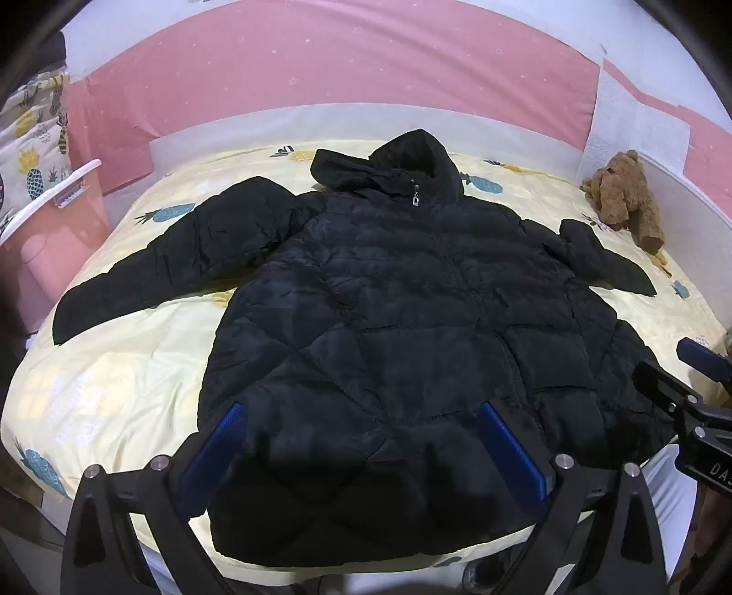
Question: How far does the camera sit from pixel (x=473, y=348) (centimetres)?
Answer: 23.4

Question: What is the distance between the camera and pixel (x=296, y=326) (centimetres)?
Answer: 23.1

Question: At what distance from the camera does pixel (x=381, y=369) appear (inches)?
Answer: 8.8

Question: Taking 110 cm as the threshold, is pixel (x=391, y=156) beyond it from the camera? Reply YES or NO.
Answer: NO

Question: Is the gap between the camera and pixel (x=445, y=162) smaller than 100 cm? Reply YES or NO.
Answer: YES

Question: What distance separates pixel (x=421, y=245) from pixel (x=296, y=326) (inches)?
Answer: 8.5

